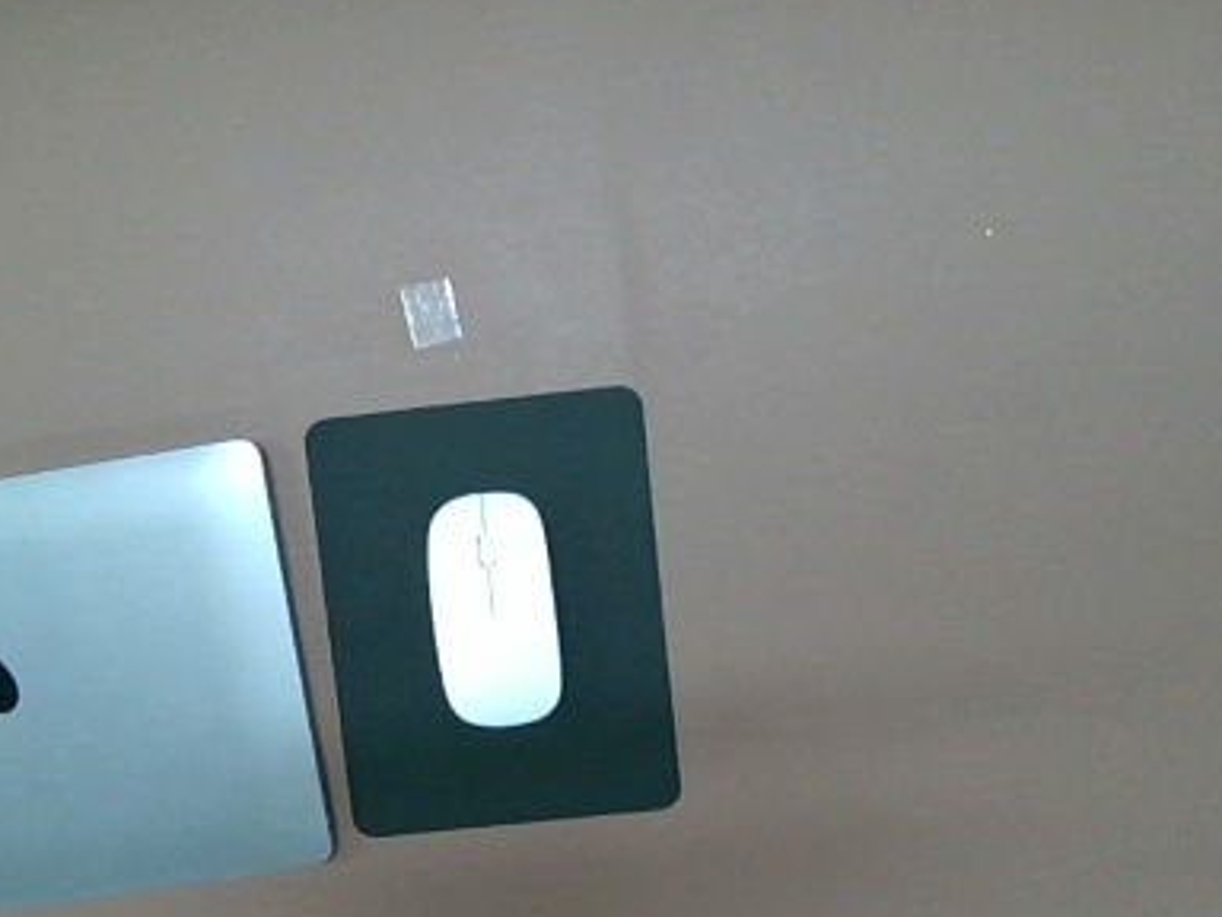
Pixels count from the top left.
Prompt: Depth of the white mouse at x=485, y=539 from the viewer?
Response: It's about 59.5cm away.

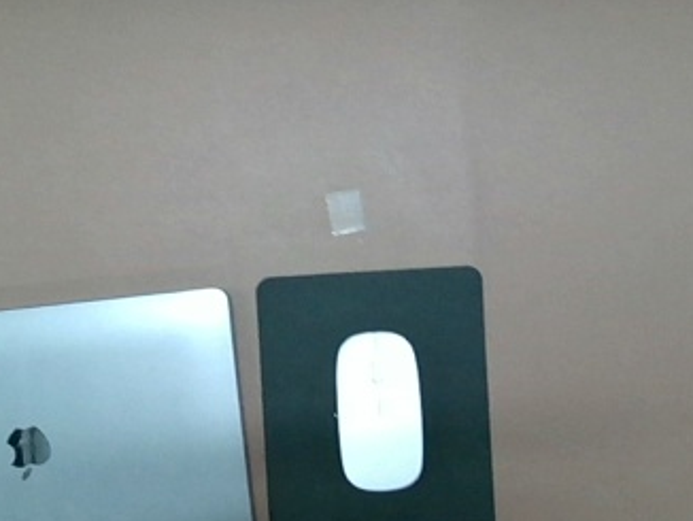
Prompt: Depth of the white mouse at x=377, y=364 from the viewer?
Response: It's about 59.3cm away.

